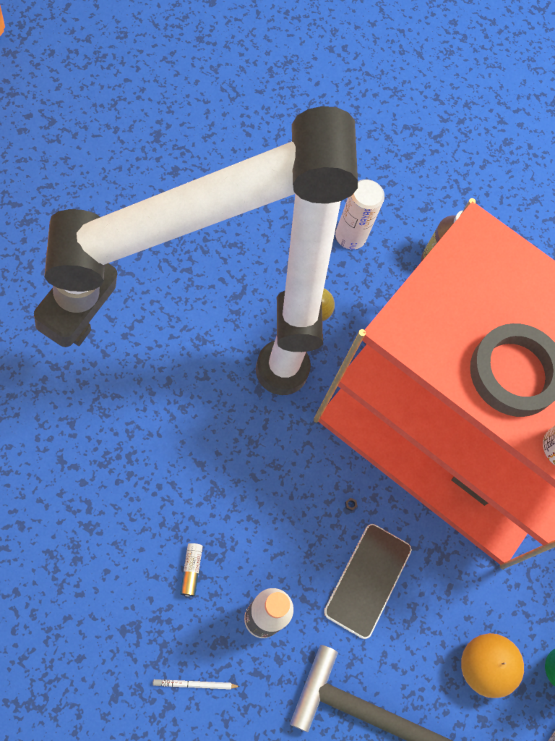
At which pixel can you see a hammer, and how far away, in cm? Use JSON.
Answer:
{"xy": [350, 704], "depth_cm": 118.8}

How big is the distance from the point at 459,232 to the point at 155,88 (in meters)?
0.687

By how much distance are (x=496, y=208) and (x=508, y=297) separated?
0.495 meters

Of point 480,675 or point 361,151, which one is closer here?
point 480,675

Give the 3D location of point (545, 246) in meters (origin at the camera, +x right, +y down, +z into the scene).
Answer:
(0.460, -0.213, 1.523)

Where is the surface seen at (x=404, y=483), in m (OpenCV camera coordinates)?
(0.188, 0.168, 1.318)

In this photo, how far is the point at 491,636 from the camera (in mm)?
1212

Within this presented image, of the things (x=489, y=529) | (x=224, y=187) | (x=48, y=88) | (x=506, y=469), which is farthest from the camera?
(x=48, y=88)

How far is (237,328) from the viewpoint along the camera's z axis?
1.394 meters

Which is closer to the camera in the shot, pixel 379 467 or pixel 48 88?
pixel 379 467

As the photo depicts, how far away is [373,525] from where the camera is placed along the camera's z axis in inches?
51.11

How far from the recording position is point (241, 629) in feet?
4.034

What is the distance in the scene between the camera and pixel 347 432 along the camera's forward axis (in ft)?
4.384

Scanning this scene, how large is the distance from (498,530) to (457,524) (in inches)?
2.47

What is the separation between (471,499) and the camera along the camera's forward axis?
1.322 m

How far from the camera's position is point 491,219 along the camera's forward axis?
1130 millimetres

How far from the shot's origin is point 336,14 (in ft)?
5.415

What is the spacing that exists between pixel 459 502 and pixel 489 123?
2.333 ft
